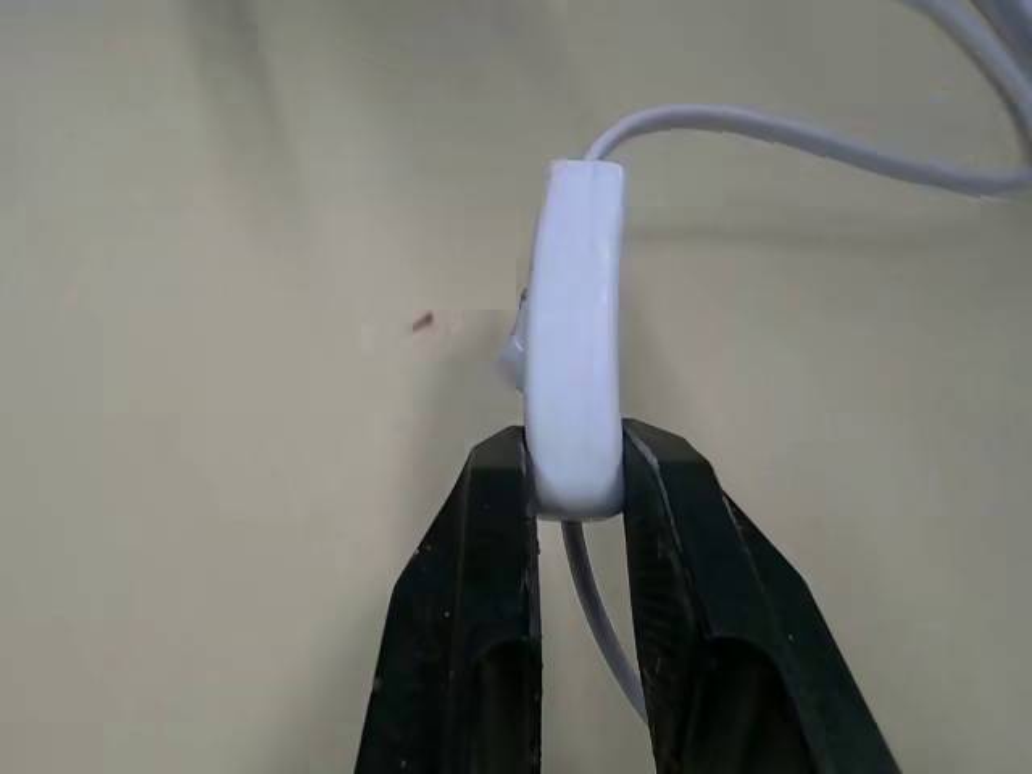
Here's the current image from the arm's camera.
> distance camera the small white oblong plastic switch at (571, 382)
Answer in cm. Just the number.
8.9
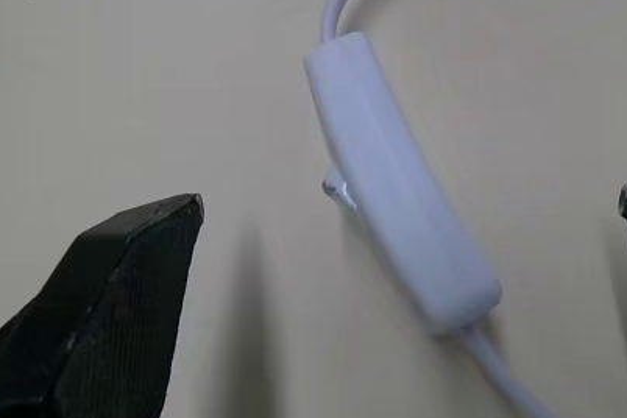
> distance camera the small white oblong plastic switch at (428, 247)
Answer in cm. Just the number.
10.5
